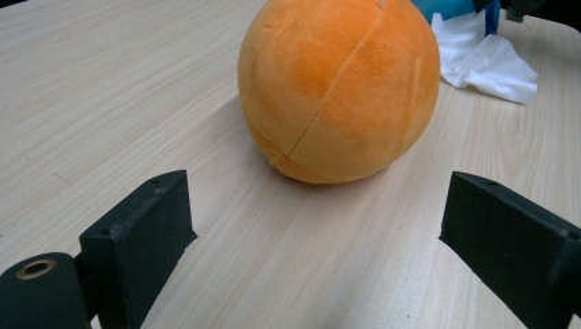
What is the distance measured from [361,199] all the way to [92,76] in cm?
25.4

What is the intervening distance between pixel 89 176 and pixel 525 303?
0.225 m

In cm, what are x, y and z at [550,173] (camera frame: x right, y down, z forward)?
(19.6, 0.6, 22.3)

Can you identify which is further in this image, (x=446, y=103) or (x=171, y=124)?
(x=446, y=103)

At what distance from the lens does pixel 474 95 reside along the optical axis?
28.5cm

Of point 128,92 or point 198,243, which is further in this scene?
point 128,92

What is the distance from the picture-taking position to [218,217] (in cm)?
18.0

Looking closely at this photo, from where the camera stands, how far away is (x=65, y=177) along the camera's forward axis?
0.626ft

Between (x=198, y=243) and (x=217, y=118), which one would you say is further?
(x=217, y=118)

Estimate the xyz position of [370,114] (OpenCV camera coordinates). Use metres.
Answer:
(0.039, -0.025, 0.146)

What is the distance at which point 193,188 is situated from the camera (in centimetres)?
19.3

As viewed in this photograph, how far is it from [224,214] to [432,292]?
0.410 feet

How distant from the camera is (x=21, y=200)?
0.178 metres

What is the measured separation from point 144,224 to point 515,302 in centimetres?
8.9

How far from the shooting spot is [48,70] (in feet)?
0.865

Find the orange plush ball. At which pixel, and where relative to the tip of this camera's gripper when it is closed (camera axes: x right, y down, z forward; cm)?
[339, 85], offset (1.3, -4.4, 2.5)

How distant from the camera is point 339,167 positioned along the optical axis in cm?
16.4

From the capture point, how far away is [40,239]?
0.164 m
